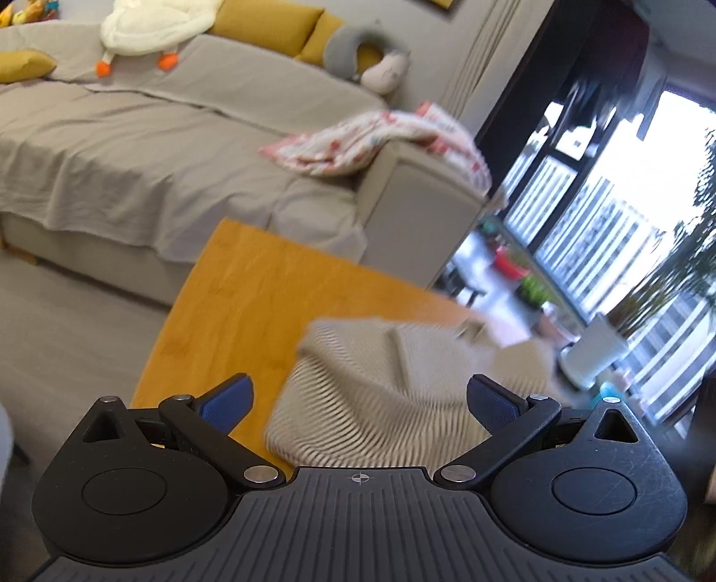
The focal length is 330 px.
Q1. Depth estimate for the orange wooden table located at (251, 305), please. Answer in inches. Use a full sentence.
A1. Looking through the camera, the orange wooden table located at (251, 305) is about 12 inches away.

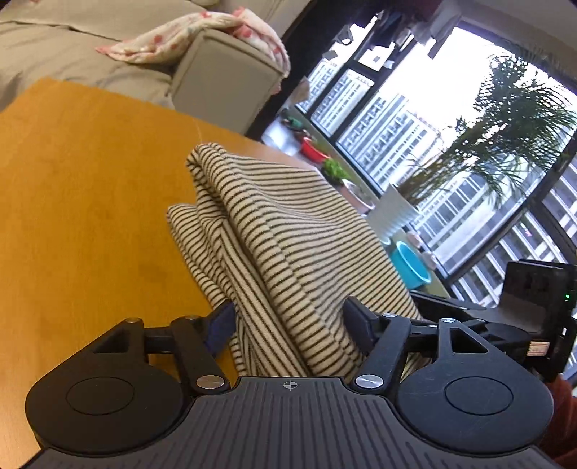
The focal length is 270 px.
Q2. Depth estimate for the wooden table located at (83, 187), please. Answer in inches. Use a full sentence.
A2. Looking through the camera, the wooden table located at (83, 187) is about 6 inches away.

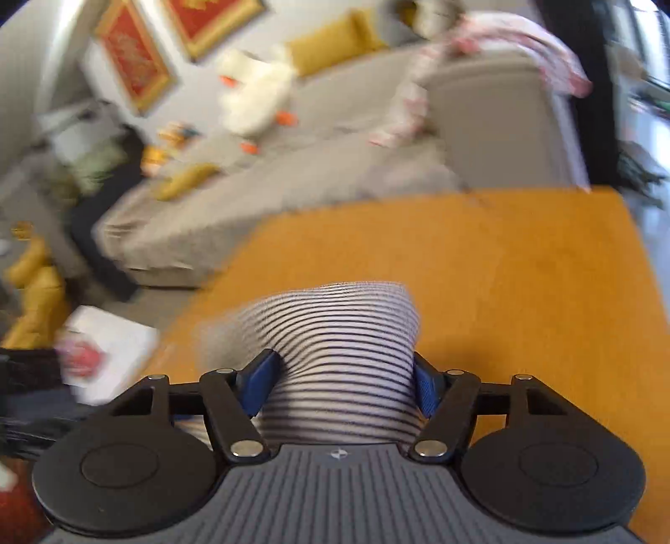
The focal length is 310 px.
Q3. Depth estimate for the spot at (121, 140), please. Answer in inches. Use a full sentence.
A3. Looking through the camera, the spot at (121, 140) is about 87 inches away.

